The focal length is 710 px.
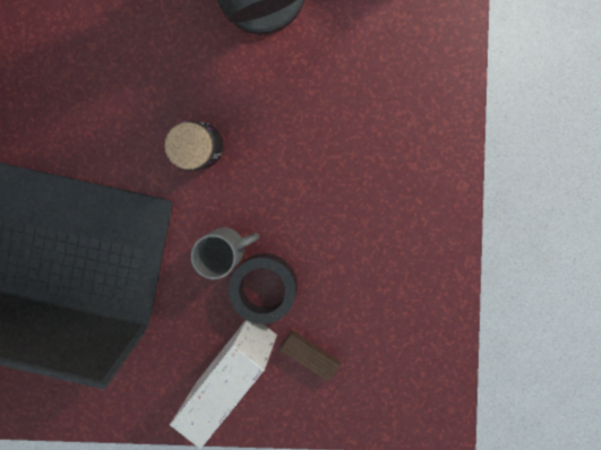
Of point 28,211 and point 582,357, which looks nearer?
point 28,211

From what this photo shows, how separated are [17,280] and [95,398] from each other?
245mm

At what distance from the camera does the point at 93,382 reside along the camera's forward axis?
1016 mm

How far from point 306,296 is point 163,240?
258mm

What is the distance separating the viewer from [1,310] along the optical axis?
3.778 ft

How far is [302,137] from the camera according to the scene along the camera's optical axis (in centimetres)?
116.3

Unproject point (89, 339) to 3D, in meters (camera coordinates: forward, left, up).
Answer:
(1.120, 0.334, -0.182)

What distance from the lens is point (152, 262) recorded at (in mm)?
1191

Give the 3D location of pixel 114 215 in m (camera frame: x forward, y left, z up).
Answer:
(1.185, 0.312, 0.016)

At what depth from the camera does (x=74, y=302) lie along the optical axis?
1.21m

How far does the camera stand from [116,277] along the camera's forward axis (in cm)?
119.8

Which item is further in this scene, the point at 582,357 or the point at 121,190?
the point at 582,357

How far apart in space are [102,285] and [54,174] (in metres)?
0.20

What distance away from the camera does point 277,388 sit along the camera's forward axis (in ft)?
3.98

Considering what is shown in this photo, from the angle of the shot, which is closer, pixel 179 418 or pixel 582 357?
pixel 179 418

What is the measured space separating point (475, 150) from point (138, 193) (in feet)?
1.84

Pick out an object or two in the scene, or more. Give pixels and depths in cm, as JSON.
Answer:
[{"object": "laptop", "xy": [56, 276], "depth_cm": 120.3}, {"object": "jar", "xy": [194, 145], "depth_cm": 107.1}, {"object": "mug", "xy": [219, 252], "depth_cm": 118.9}]

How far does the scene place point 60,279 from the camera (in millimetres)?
1204
